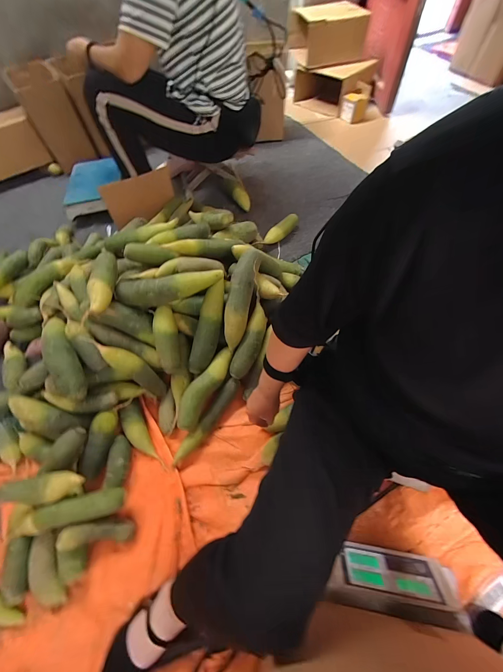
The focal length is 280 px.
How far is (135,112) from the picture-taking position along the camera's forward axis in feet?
2.99

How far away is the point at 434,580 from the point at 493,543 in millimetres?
245

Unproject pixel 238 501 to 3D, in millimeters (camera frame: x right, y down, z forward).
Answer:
(-31, 398, 674)

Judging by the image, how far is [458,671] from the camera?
0.33 meters

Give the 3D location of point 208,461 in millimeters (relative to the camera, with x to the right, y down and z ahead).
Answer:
(-110, 326, 722)

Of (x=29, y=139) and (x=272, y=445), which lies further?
(x=29, y=139)

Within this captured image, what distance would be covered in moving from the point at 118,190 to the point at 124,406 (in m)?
0.83

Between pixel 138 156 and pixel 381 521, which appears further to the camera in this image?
pixel 138 156

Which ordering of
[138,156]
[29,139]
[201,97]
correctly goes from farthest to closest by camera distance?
[29,139]
[138,156]
[201,97]

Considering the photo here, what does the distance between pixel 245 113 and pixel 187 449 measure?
1.16m

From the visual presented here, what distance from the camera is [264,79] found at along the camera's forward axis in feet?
3.29

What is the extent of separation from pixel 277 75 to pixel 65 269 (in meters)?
1.00

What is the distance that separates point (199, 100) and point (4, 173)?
1.22m

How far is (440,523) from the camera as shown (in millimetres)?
629

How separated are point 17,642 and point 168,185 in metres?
1.38

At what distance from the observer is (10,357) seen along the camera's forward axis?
0.84 meters

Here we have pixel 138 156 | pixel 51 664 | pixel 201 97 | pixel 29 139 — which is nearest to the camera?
pixel 51 664

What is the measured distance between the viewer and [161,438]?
0.73 metres

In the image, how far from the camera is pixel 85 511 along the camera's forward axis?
1.987 ft

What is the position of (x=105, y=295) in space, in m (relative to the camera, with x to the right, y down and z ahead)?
(-0.358, -0.099, 0.684)

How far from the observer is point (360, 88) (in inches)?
59.78

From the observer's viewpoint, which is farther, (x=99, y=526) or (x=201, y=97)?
(x=201, y=97)

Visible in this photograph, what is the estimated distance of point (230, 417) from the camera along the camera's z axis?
2.535 ft
